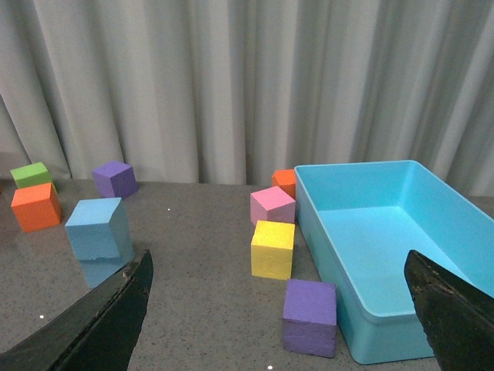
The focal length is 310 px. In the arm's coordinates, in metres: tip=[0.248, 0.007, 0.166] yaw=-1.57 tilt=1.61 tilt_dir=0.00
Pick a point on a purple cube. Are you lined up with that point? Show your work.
Purple cube: pixel (309, 311)
Going straight down, the gripper lands: below the image
Offset right in the image ≈ 0.055 m
Offset up in the image ≈ 0.160 m
Image right, in the arm's axes = (cos(yaw), sin(yaw)) = (cos(-1.57), sin(-1.57)) = (0.001, -1.000)
Image up, in the arm's axes = (-sin(yaw), cos(yaw)) = (1.000, 0.001)
Move = offset right · image right + offset up · image up = 0.055 · (0.001, -1.000) + 0.160 · (1.000, 0.001) = (0.160, -0.055) m
Goal = tip + move = (0.248, 0.007) + (0.160, -0.055) = (0.408, -0.048) m
Distance to move = √(0.160² + (-0.055)²) = 0.169 m
Lined up (within 0.02 m)? 0.169 ≥ 0.02, so no
